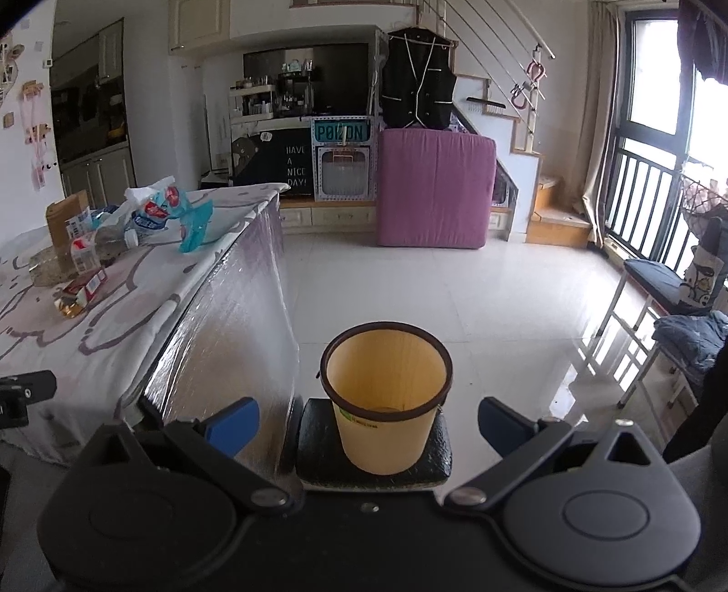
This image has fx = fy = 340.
Q: From the camera's point of view, is the bin located at <387, 392> more than 0.4 m away?
(A) No
(B) Yes
A: B
Q: From the camera's point of view, is the spot at pixel <561, 141> more than 1 m away?
(A) Yes
(B) No
A: A
Q: From the camera's point of view, is the spot at pixel <221, 331> more than 0.21 m away?
(A) Yes
(B) No
A: A
Q: From the camera's point of view, is the spot at pixel <113, 119> more than 1 m away?
(A) Yes
(B) No
A: A
Q: From the camera's point of view, is the spot at pixel <131, 174> more than 3.9 m away?
(A) No
(B) Yes
A: A
Q: From the camera's point of view, is the spot at pixel <438, 137> more than 4 m away?
(A) No
(B) Yes
A: A
